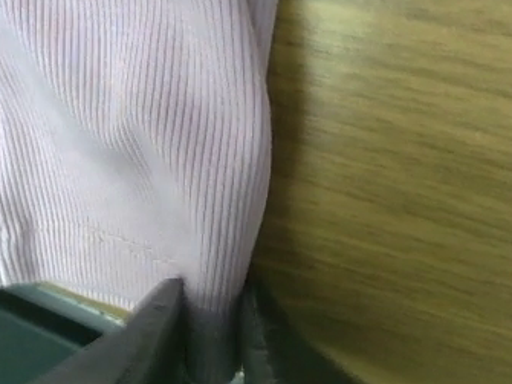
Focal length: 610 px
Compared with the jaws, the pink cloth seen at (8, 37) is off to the left.
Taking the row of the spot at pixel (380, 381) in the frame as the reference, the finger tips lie above it.
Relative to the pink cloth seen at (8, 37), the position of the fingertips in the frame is lower.
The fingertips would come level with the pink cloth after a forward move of 33 millimetres.
